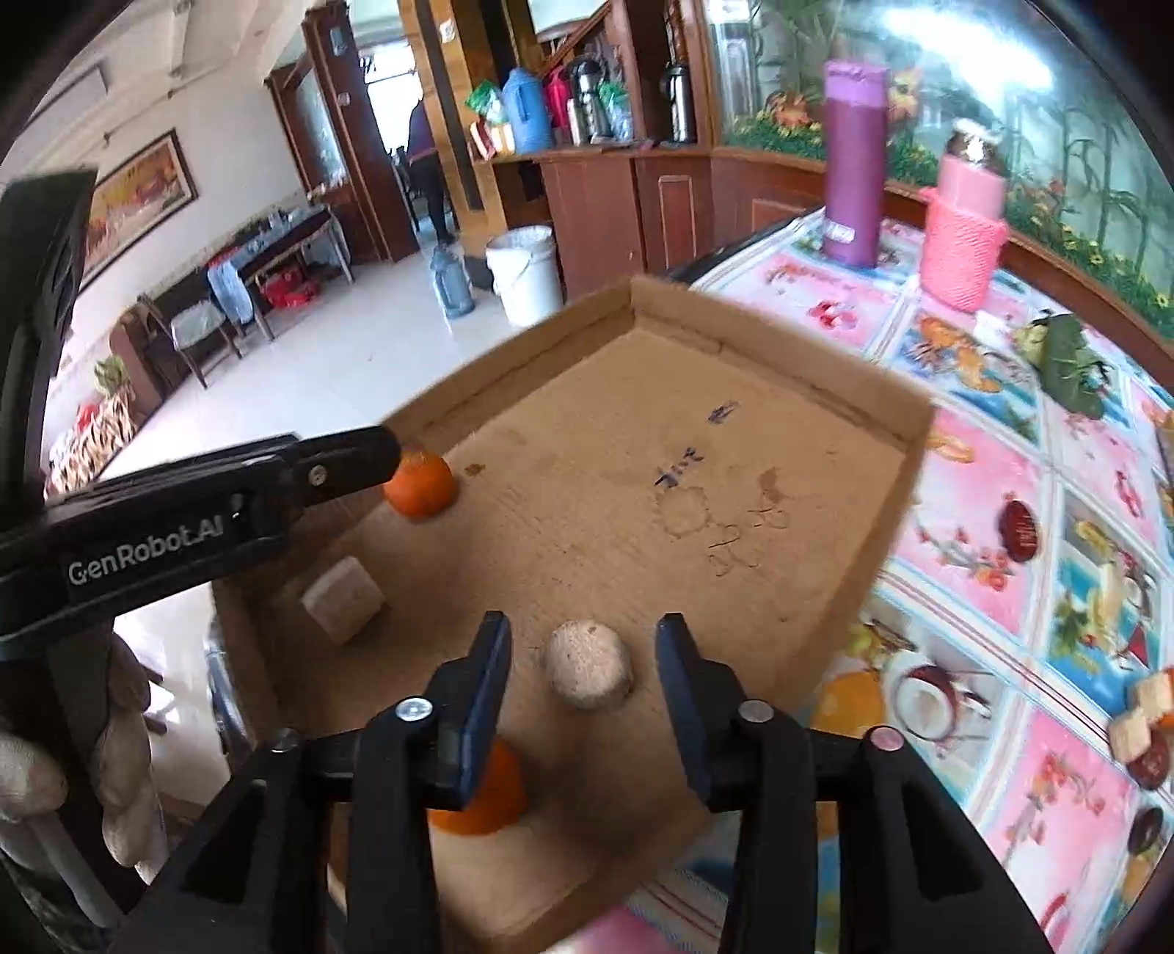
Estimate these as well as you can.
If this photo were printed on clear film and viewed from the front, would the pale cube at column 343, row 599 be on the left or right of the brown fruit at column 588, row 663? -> left
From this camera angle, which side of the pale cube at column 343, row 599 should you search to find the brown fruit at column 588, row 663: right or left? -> right
